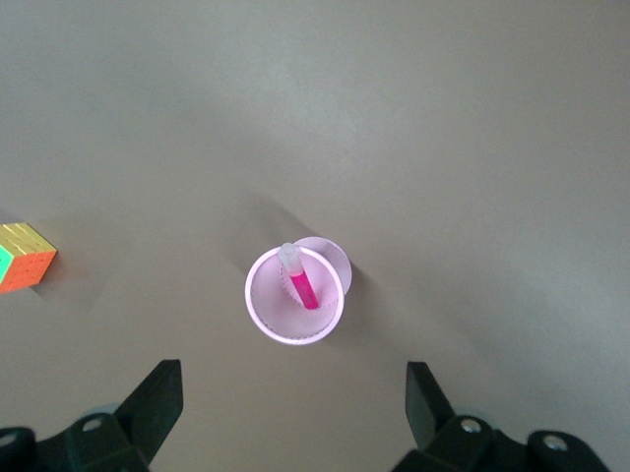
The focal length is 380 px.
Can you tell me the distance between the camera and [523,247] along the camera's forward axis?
37.8 centimetres

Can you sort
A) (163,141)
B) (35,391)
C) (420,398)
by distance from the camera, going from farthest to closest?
(35,391), (163,141), (420,398)

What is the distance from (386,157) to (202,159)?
0.208m

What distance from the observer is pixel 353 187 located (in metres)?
0.406

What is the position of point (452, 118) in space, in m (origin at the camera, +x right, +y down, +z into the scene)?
(0.133, -0.121, 0.376)

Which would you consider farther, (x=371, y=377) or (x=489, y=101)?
(x=371, y=377)

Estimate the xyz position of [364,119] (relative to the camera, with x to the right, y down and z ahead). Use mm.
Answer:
(49, -125, 394)

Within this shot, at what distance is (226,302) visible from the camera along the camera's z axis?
456mm

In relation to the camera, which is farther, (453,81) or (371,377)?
(371,377)

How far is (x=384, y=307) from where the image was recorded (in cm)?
41.6

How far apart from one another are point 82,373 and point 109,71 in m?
0.395

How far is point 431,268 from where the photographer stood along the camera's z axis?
1.313 ft

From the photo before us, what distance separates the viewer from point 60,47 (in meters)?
0.456

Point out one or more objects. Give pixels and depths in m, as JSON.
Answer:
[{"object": "cube", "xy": [25, 258], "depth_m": 0.456}]

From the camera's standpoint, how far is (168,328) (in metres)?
0.477

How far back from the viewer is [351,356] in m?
0.432

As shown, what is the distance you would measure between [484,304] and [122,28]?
1.665 ft
